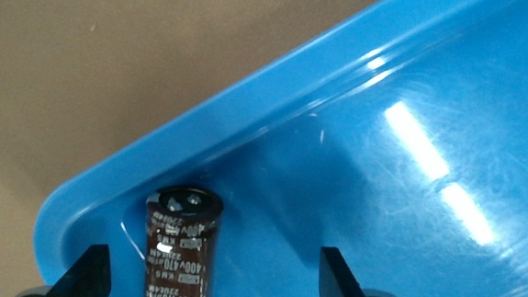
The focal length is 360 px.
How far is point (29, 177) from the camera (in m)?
0.164
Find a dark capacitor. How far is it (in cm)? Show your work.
Pixel: (181, 264)
Edge pixels: (146, 266), (212, 268)
Size in pixels = √((212 − 146)² + (268 − 266)²) = 66 px
Actual size ≈ 2.5 cm
Distance from the camera = focal length × actual size ÷ size in pixels = 360 × 2.5 ÷ 66 = 13.6 cm
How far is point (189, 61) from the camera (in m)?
0.139
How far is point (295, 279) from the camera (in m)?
0.156
